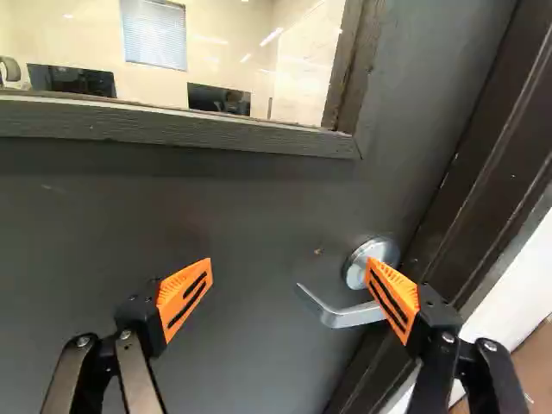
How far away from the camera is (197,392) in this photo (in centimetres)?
28.6

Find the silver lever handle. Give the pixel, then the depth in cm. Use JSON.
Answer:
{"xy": [341, 316], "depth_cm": 20.0}

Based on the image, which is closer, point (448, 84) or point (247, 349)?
point (448, 84)

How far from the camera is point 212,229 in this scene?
18.1 cm

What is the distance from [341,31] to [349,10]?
1.4 centimetres

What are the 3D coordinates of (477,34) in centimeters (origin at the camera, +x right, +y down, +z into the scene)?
(17.8, -16.6, 17.7)

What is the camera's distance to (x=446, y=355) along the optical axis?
0.306 feet

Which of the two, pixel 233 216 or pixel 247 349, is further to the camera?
pixel 247 349

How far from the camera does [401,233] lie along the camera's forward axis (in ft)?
0.895

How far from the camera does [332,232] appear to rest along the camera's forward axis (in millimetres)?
231

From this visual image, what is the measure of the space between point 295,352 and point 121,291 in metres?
0.264

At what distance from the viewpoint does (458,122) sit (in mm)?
216

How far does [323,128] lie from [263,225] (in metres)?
0.103

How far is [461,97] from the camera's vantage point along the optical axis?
0.203 meters

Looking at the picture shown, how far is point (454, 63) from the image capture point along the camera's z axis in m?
0.183

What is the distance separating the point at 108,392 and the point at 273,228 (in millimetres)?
279

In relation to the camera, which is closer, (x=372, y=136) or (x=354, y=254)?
(x=372, y=136)

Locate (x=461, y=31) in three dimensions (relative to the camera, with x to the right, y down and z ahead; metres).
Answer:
(0.157, -0.163, 0.171)
